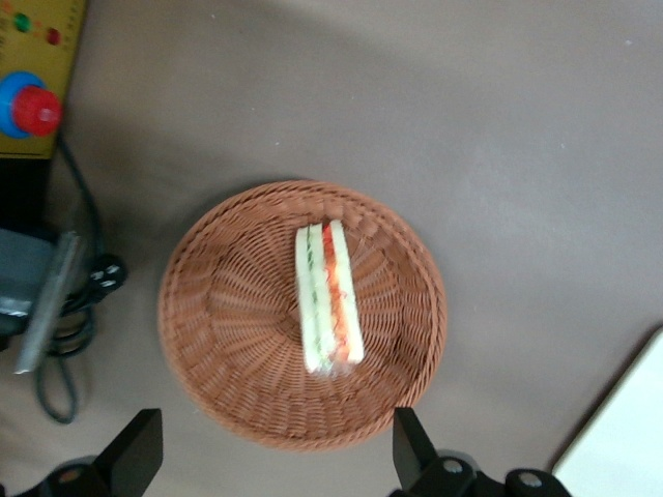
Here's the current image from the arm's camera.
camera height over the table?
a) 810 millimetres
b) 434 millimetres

b)

